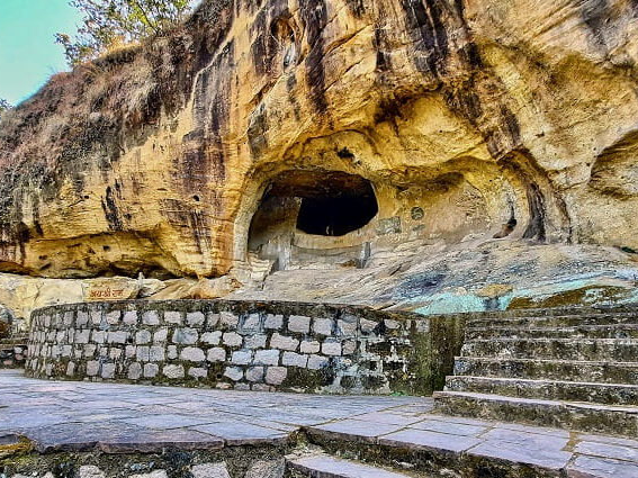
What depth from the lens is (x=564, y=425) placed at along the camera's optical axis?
2290 mm

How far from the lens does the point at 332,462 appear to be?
1.86 metres

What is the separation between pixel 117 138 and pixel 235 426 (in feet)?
37.5

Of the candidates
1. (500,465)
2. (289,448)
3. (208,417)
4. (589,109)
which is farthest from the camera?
(589,109)

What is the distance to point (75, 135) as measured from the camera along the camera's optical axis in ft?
40.7

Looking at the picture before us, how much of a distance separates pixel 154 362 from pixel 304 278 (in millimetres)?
6577

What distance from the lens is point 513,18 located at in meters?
6.85

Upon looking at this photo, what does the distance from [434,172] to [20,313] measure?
1240 cm

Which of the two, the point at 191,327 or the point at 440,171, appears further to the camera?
the point at 440,171

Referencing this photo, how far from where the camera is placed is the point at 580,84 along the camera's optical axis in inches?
268

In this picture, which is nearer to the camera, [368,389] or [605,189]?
[368,389]

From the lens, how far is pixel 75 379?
14.4 feet

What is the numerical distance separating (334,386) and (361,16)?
22.1ft

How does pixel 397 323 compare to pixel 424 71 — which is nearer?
pixel 397 323

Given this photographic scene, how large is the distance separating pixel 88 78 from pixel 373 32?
1033 cm

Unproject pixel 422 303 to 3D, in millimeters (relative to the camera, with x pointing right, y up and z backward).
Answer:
(1374, -853, -5709)

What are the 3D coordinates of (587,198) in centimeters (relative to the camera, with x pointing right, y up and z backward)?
(445, 67, -715)

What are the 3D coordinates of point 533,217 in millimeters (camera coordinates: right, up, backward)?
(4005, 401, -8038)

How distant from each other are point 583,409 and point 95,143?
1278cm

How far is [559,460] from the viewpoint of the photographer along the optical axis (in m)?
1.65

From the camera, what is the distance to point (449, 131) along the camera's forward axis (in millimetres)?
8485

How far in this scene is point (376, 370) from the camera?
391 centimetres

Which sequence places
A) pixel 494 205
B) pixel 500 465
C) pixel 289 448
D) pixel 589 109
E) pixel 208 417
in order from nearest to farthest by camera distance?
pixel 500 465 < pixel 289 448 < pixel 208 417 < pixel 589 109 < pixel 494 205
